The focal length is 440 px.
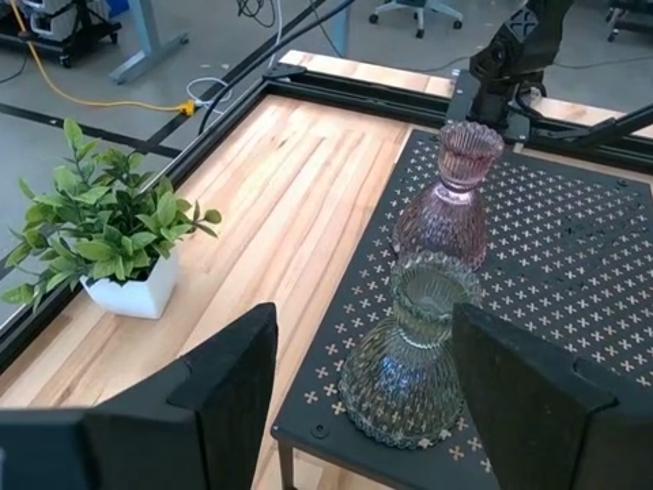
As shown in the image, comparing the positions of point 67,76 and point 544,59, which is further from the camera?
point 67,76

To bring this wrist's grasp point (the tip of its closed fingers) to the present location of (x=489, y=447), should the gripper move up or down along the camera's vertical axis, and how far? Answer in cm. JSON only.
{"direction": "down", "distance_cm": 2.1}

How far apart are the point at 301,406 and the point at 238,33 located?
3570 millimetres

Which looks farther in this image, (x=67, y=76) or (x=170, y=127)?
(x=67, y=76)

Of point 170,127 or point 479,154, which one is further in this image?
point 170,127

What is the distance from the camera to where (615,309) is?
0.971 feet

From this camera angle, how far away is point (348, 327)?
0.28 m

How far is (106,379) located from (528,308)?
35.5cm

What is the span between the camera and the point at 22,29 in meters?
2.76

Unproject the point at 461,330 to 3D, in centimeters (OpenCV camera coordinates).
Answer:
(3.1, 1.9, 10.0)

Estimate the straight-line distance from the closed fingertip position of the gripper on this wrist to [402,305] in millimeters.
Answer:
80

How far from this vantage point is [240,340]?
82 millimetres

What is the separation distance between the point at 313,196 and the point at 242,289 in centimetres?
17.3

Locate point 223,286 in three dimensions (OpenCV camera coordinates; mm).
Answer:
(-110, 44, 471)

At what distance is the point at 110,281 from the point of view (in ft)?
1.25

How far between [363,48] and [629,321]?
3193mm

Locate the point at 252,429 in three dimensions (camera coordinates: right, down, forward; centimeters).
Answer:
(-1.4, 3.5, 8.3)

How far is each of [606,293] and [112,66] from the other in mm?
3245

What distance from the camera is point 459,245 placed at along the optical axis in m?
0.30

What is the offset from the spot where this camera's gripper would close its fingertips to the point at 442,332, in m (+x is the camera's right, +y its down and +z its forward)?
(0.039, 0.017, 0.077)

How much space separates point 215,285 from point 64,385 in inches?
6.45

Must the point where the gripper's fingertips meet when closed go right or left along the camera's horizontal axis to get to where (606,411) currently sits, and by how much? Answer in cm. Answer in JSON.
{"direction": "right", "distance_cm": 2.6}

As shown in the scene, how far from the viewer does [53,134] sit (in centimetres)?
229.3

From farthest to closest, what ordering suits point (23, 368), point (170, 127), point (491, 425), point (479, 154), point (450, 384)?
point (170, 127) > point (23, 368) > point (479, 154) > point (450, 384) > point (491, 425)

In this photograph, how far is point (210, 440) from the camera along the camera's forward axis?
62mm

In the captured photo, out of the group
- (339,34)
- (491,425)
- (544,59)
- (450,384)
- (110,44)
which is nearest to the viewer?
(491,425)

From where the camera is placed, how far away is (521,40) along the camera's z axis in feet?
1.86
